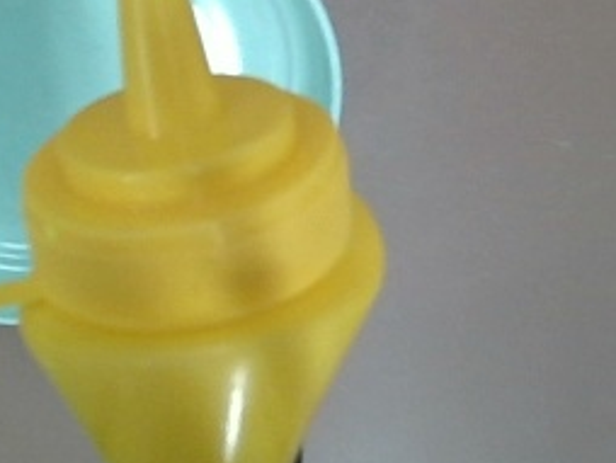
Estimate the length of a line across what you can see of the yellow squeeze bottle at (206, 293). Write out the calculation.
Physical size ≈ 4.0 cm
Edge pixels: (31, 240), (353, 338)
Size in the image = √((353 − 31)² + (338 − 240)²) = 337 px
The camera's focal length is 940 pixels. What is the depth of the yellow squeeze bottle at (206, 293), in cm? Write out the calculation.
Depth = focal length × physical size ÷ size in the image = 940 × 4.0 ÷ 337 = 11.2 cm
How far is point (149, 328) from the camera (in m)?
0.108
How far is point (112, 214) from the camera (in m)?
0.101
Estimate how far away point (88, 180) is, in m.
0.100
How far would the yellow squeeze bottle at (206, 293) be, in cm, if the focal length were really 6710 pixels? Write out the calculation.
Depth = focal length × physical size ÷ size in the image = 6710 × 4.0 ÷ 337 = 79.6 cm
